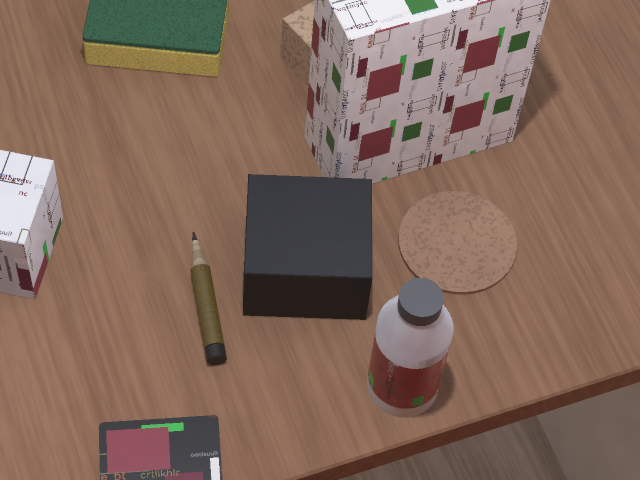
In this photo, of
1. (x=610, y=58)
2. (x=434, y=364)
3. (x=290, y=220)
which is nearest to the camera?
(x=434, y=364)

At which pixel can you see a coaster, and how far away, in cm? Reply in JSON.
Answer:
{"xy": [457, 242], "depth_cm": 120.9}

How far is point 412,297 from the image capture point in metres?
1.034

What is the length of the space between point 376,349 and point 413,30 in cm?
22.4

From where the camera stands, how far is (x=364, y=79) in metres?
1.111

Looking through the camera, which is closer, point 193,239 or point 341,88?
point 341,88

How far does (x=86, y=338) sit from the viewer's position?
1.152 metres

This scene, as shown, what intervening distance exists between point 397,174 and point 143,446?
0.305 meters

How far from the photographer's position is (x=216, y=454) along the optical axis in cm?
110.8

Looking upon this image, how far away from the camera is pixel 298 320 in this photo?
1.170 m

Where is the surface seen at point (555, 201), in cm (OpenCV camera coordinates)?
(18.8, -3.1, 123.9)

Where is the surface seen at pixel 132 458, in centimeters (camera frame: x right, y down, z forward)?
(-13.3, 15.5, 110.3)

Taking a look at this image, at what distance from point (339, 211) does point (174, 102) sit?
0.668 feet

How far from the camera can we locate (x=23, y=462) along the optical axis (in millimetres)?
1098

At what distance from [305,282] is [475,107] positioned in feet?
0.662

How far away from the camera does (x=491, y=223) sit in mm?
1220

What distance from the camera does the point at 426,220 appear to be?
3.996ft

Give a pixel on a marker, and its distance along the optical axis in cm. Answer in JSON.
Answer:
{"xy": [207, 306], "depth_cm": 115.5}

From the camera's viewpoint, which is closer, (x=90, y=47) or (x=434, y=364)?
(x=434, y=364)
